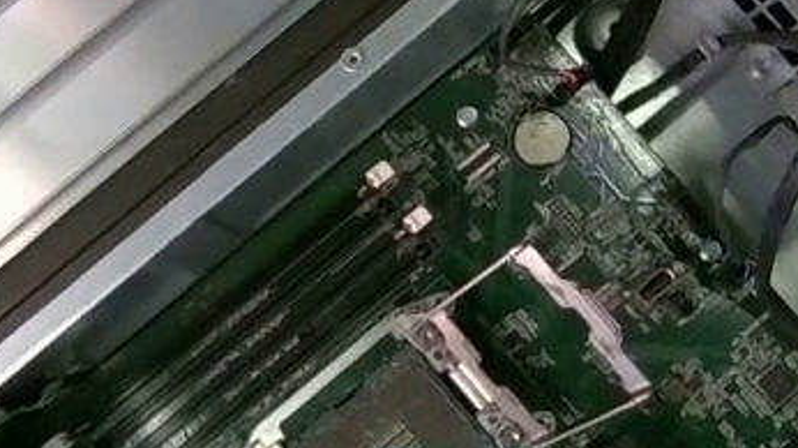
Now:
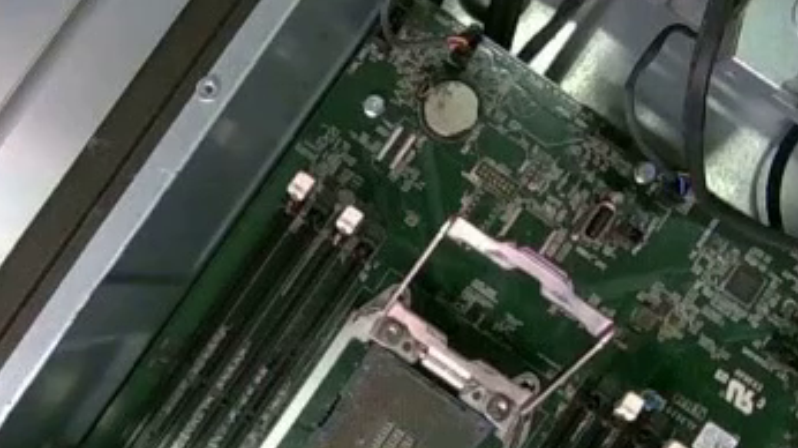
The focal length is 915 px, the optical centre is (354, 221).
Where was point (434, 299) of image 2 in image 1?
[476, 317]
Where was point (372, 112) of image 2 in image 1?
[464, 121]
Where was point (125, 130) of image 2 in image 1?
[264, 78]
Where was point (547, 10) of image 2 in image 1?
[656, 69]
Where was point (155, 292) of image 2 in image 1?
[218, 237]
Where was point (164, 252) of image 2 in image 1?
[241, 203]
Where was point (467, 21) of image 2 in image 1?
[578, 59]
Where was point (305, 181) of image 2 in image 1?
[385, 170]
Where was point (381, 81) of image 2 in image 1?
[480, 95]
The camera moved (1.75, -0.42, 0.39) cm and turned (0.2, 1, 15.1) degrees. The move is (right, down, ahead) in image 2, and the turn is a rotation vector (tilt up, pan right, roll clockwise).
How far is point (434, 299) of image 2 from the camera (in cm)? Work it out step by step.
Match in image 1: (476, 317)
Lens distortion: small
Corrected for the turn = (476, 317) rotated by (-0.2, -1, -15.1) degrees = (481, 287)
Shift in x = 481 - 434 = 47 px
Pixels from centre = 481 - 354 = 127 px
Depth = (focal length * move right - pixels from centre * move ahead) / shift = (915 * 1.75 - 127 * 0.39) / 47 = (1601.25 - 49.53) / 47 = 1551.72 / 47 = 33.0 cm
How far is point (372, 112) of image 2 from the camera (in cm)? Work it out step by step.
Match in image 1: (464, 121)
Lens distortion: small
Corrected for the turn = (464, 121) rotated by (-0.2, -1, -15.1) degrees = (419, 101)
Shift in x = 419 - 372 = 47 px
Pixels from centre = 419 - 354 = 65 px
Depth = (focal length * move right - pixels from centre * move ahead) / shift = (915 * 1.75 - 65 * 0.39) / 47 = (1601.25 - 25.35) / 47 = 1575.9 / 47 = 33.5 cm
